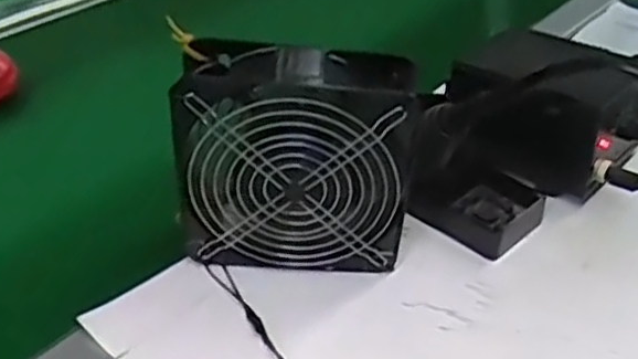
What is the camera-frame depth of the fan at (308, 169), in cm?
51.5
